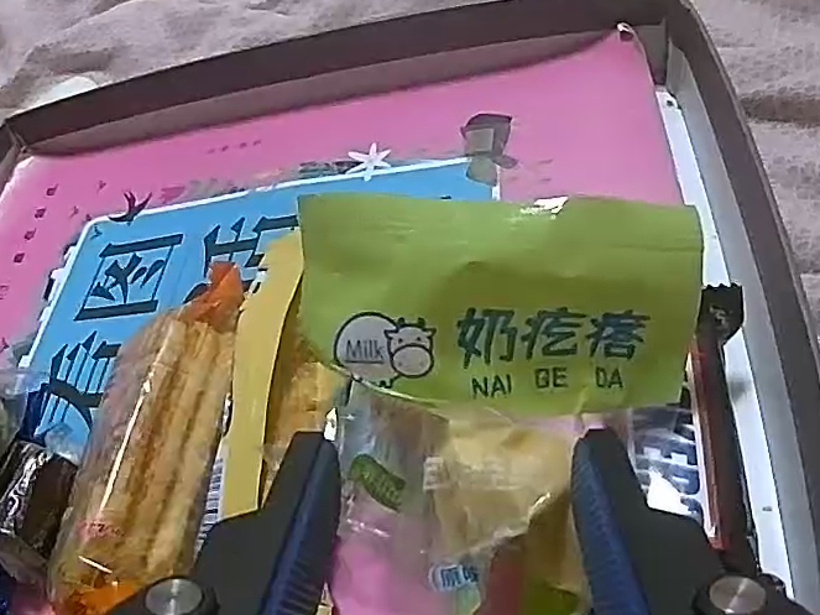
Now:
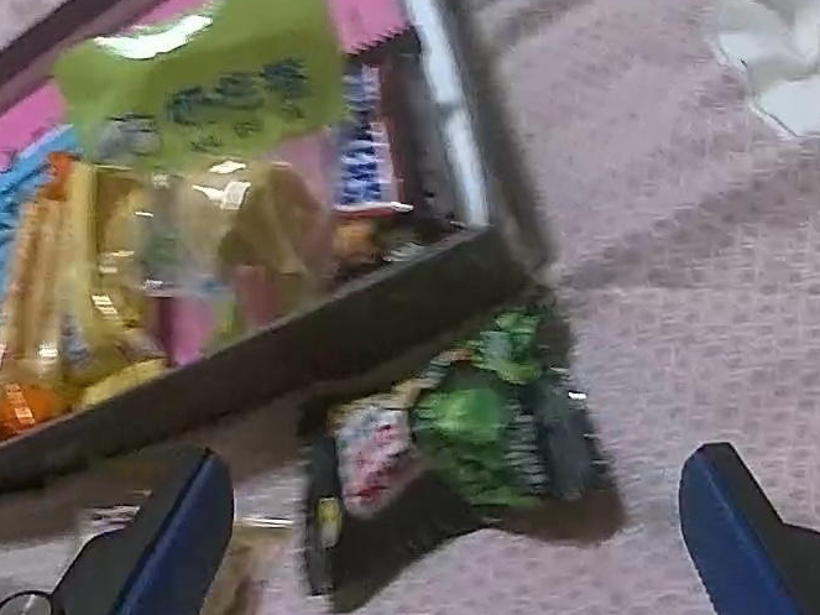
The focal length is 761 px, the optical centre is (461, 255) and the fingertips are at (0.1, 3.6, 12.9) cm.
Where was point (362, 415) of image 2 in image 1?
out of view
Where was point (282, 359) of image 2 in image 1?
out of view
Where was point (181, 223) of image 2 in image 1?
[428, 478]
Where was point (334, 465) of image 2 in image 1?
out of view
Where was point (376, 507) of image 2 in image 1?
out of view
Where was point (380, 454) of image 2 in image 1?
out of view
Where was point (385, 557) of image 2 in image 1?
out of view
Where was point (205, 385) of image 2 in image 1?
out of view
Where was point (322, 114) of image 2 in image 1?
[643, 387]
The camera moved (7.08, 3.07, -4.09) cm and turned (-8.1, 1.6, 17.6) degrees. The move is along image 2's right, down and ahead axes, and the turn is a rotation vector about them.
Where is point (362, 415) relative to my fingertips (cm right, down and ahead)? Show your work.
Match in image 1: out of view, so can't triangulate
Depth ≈ 15.8 cm
Right of the camera = (x − centre x) × depth ÷ focal length = (362 − 461) × 15.8 ÷ 761 = -2.1 cm
Down from the camera = (y − centre y) × depth ÷ focal length = (415 − 255) × 15.8 ÷ 761 = 3.3 cm
From the fingertips = (right, down, depth) − fingertips = (-2.1, 3.3, 15.8) − (0.1, 3.6, 12.9) = (-2.2, -0.3, 2.9) cm
If I closed now, would that point be between the fingertips? no
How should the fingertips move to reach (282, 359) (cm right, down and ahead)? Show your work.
Match in image 1: out of view, so can't triangulate
Depth ≈ 17.2 cm
Right of the camera = (x − centre x) × depth ÷ focal length = (282 − 461) × 17.2 ÷ 761 = -4.0 cm
Down from the camera = (y − centre y) × depth ÷ focal length = (359 − 255) × 17.2 ÷ 761 = 2.4 cm
From the fingertips = (right, down, depth) − fingertips = (-4.0, 2.4, 17.2) − (0.1, 3.6, 12.9) = (-4.1, -1.2, 4.3) cm
If I closed now, would that point be between the fingertips? no
